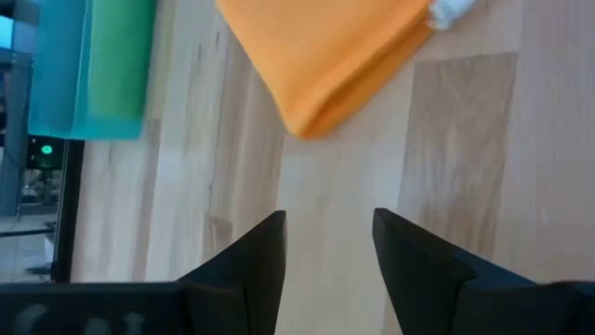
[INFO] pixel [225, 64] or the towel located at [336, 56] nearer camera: the towel located at [336, 56]
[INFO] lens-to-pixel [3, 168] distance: 86.9 inches
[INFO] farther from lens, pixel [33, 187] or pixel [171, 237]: pixel [33, 187]
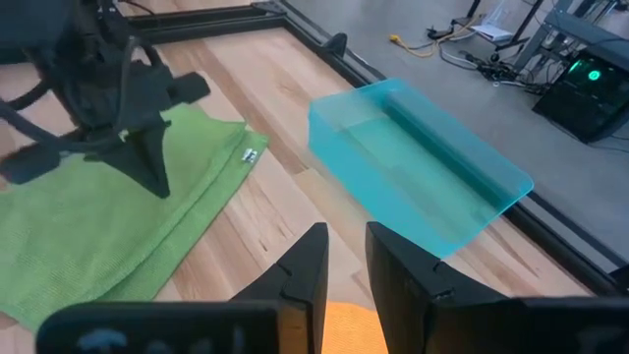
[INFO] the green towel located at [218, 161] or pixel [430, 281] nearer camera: pixel [430, 281]
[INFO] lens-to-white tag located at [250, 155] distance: 17.0 inches
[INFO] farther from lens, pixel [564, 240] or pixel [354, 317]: pixel [564, 240]
